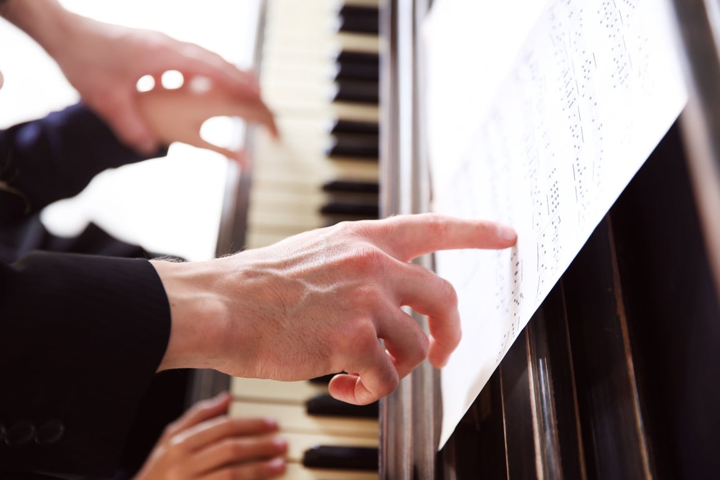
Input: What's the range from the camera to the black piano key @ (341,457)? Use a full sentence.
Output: Measured from the camera, the black piano key @ (341,457) is 0.919 m away.
